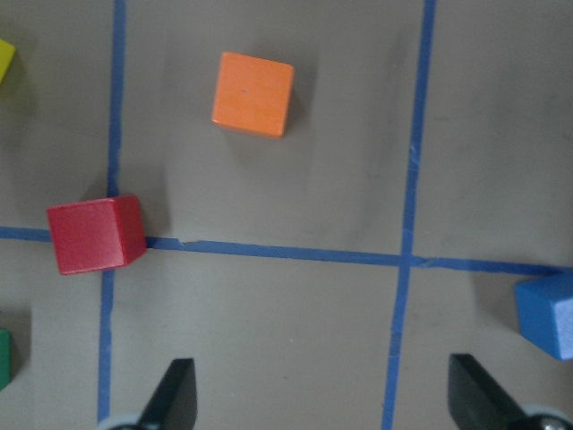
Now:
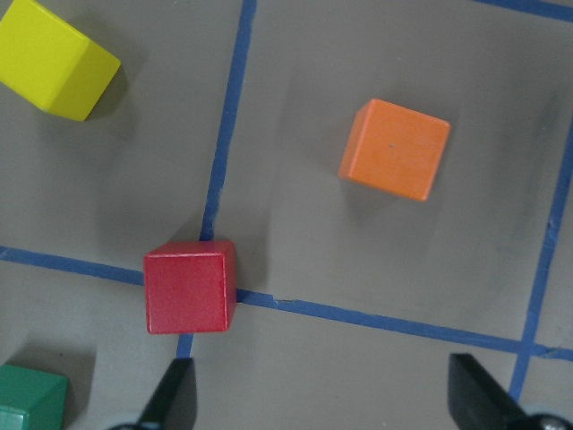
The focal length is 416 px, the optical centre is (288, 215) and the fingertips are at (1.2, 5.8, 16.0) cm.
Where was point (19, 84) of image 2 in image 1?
out of view
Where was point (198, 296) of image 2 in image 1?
[98, 238]
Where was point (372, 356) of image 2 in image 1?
[272, 283]
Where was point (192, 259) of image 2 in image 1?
[88, 207]
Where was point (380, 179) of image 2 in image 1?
[240, 120]
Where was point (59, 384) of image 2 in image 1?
[2, 337]
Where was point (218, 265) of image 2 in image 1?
[112, 210]
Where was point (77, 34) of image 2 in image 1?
out of view
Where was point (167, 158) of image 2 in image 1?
[68, 128]
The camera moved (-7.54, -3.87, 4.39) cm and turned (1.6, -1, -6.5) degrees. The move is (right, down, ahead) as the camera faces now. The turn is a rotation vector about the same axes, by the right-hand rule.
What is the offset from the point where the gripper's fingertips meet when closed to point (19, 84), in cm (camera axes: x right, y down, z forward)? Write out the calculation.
In image 1: out of view, so can't triangulate
Depth by eye ≈ 23.2 cm
Right of the camera = (x − centre x) × depth / focal length = (19 − 288) × 23.2 / 416 = -15.0 cm
Down from the camera = (y − centre y) × depth / focal length = (84 − 215) × 23.2 / 416 = -7.3 cm
Offset = (right, down, depth) − fingertips = (-15.0, -7.3, 23.2) − (1.2, 5.8, 16.0) = (-16.2, -13.1, 7.2) cm
If I closed now, would that point be between the fingertips? no
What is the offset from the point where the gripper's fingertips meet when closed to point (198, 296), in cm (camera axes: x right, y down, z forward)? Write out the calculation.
In image 1: (98, 238)
Lens distortion: small
Corrected for the turn = (98, 238) rotated by (-1.6, 1, 6.5) degrees = (104, 228)
Disparity in x = 104 − 198 = -94 px
Pixels from centre = 104 − 288 = -184 px
Depth = (focal length × move right − pixels from centre × move ahead) / disparity = (416 × (-7.54) − (-184) × 4.39) / (-94) = (-3136.64 − (-807.76)) / (-94) = -2328.88 / (-94) = 24.8 cm
Right of the camera = (x − centre x) × depth / focal length = (198 − 288) × 24.8 / 416 = -5.4 cm
Down from the camera = (y − centre y) × depth / focal length = (296 − 215) × 24.8 / 416 = 4.8 cm
Offset = (right, down, depth) − fingertips = (-5.4, 4.8, 24.8) − (1.2, 5.8, 16.0) = (-6.6, -1.0, 8.8) cm
If I closed now, would that point be between the fingertips? no
